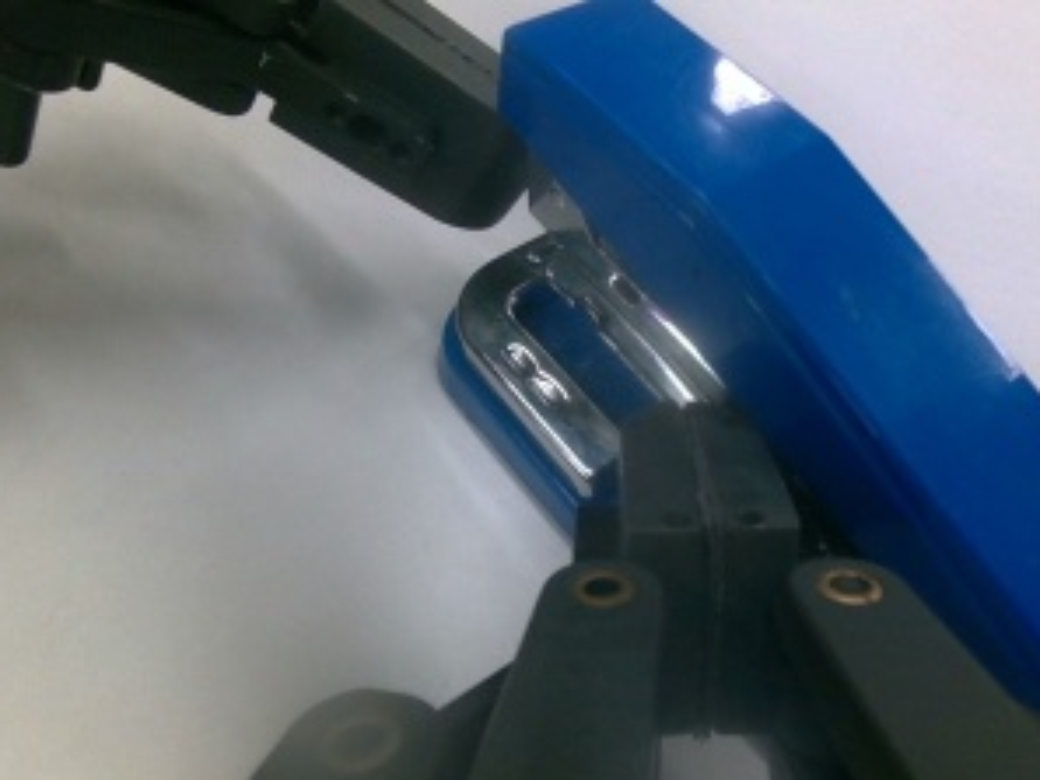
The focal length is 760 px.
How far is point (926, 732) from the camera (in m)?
0.048
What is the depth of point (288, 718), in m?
0.103
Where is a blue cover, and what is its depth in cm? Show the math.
Position in the image: (912, 428)
Opposite edges: (759, 426), (940, 277)
Size in pixels = √((940 - 759)² + (426 - 277)²) = 234 px
Actual size ≈ 2.7 cm
Distance = focal length × actual size / size in pixels = 760 × 2.7 / 234 = 8.8 cm
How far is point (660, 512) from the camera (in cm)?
7.2
